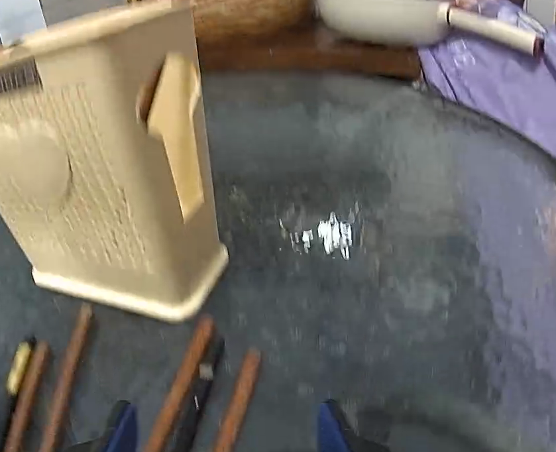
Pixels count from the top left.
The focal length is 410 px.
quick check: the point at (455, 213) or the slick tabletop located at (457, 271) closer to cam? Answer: I'd say the slick tabletop located at (457, 271).
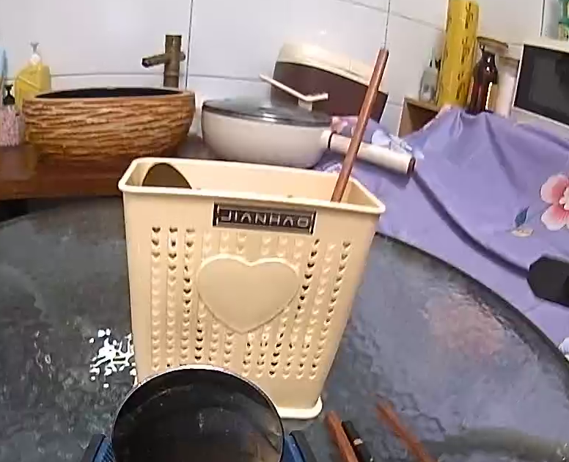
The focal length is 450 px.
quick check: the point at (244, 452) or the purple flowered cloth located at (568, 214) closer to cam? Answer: I'd say the point at (244, 452).
